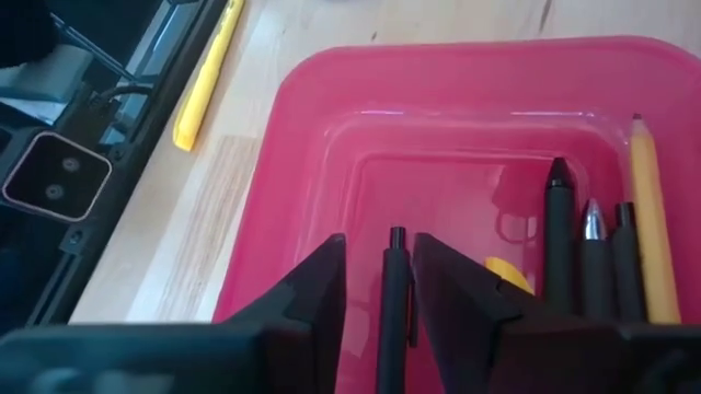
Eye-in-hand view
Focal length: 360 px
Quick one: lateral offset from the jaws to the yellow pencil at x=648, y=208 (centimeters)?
right by 8.2
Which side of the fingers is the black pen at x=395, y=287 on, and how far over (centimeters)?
right by 0.5
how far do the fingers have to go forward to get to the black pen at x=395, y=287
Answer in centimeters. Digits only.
0.8
